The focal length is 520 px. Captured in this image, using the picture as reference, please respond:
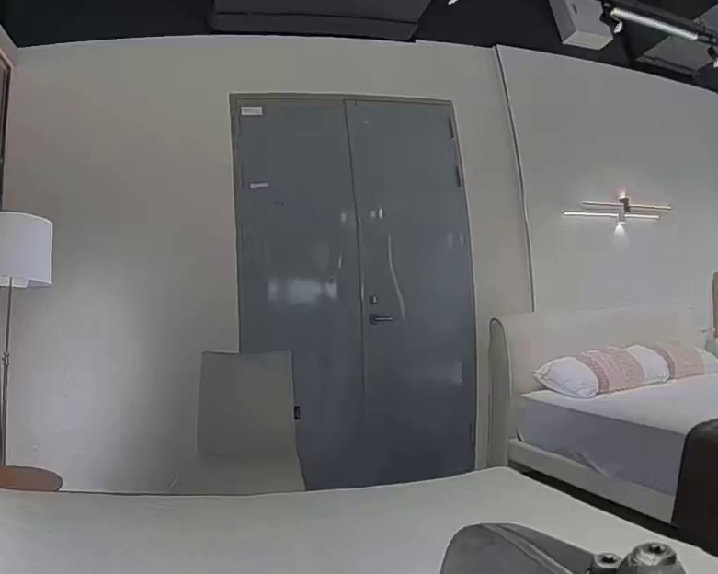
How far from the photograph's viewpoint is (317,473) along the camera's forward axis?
2.92 metres

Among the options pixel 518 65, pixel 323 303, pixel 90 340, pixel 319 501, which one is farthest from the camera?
pixel 518 65

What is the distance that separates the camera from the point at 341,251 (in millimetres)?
3066

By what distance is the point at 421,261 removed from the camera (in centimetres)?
320.9

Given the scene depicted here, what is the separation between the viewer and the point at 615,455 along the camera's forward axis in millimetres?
2172

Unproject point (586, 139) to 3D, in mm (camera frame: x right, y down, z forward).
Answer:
(1745, -1040, 3672)

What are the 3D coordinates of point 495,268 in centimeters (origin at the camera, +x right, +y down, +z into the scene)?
(88.8, -11.6, 335.6)

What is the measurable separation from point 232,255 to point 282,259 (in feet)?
0.95

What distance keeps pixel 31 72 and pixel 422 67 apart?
2545mm

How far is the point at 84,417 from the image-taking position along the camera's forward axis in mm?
2518

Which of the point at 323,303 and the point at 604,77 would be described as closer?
the point at 323,303

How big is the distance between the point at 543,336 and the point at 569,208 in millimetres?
966

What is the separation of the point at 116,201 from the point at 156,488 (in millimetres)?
1663

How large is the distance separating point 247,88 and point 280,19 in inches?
19.64

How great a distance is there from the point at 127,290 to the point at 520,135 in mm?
2756

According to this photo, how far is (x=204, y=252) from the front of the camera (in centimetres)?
282.2

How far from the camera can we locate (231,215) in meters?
2.89

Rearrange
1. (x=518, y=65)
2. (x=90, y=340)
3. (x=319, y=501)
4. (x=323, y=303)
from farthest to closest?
1. (x=518, y=65)
2. (x=323, y=303)
3. (x=90, y=340)
4. (x=319, y=501)

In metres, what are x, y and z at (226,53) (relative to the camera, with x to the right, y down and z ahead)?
(-0.747, -1.455, 2.971)

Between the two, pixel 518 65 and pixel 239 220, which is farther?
pixel 518 65

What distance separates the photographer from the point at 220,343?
2804 mm

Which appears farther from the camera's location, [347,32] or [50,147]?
[347,32]

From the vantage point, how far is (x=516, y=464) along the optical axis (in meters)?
2.96
